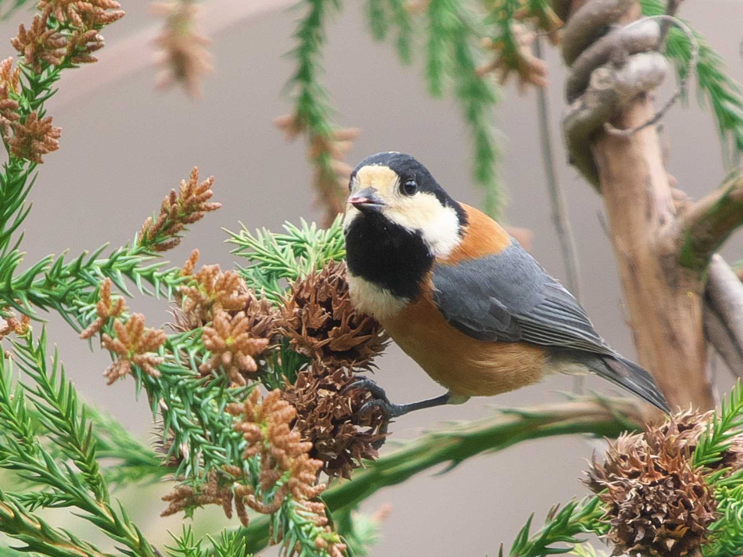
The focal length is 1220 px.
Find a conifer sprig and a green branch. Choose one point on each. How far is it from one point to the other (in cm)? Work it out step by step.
Conifer sprig: pixel (728, 422), depth ≈ 31.6 cm
Green branch: pixel (469, 447), depth ≈ 41.8 cm
Gap across the image ≈ 6.7 cm
Depth gap = 41.8 − 31.6 = 10.2 cm
Distance = √(gap across the image² + depth gap²) = √(6.7² + 10.2²) = 12.2 cm
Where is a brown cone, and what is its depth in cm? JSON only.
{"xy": [662, 490], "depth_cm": 30.8}
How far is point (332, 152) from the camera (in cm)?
49.7
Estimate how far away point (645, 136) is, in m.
0.45
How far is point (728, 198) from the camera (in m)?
0.41
